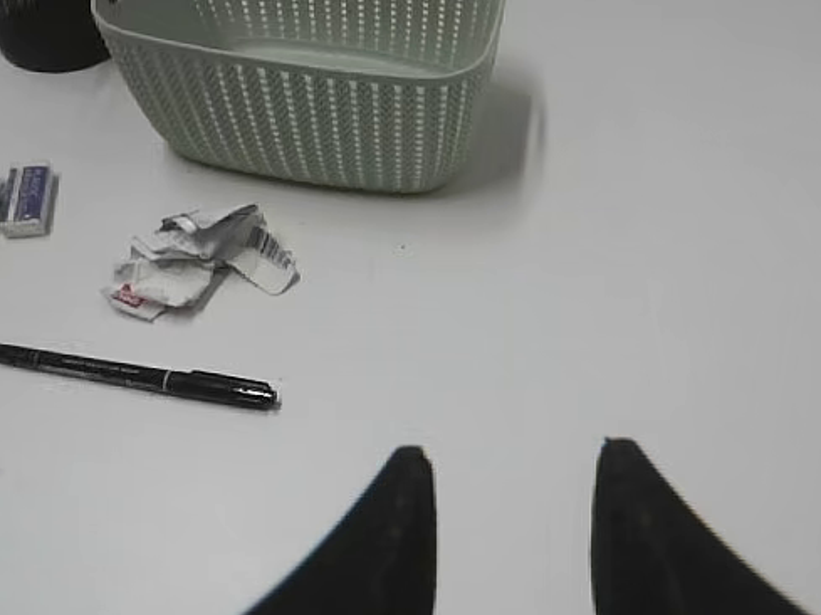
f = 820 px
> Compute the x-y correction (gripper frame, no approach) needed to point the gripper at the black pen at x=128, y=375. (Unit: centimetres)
17.3 left, 9.8 down
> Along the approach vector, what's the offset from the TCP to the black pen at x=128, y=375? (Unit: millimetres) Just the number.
239
